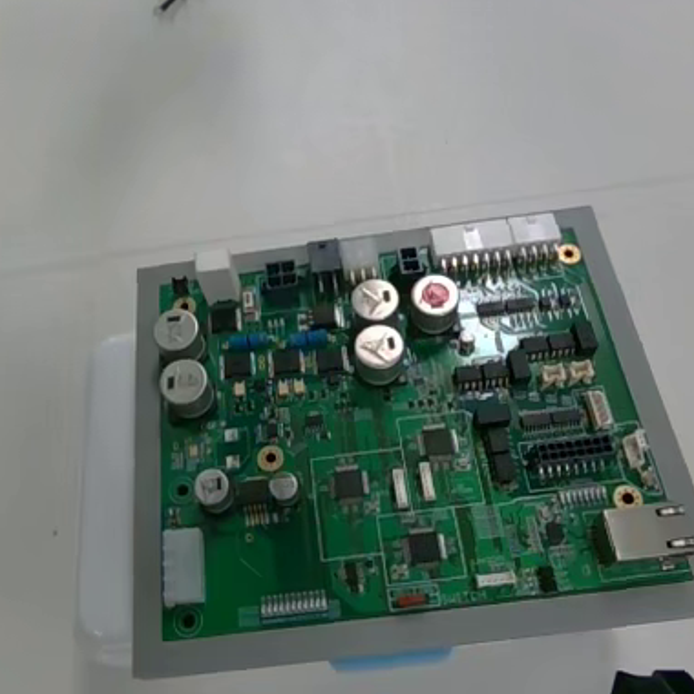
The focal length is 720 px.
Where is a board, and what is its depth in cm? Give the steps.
Pixel: (523, 444)
Endpoints: (162, 449), (635, 405)
Apparent size = √((635 − 162)² + (449 − 405)²) = 475 px
Real size ≈ 16.9 cm
Distance = focal length × real size / apparent size = 720 × 16.9 / 475 = 25.6 cm
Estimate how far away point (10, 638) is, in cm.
37.4
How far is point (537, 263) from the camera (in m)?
0.282
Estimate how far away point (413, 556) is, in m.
0.236
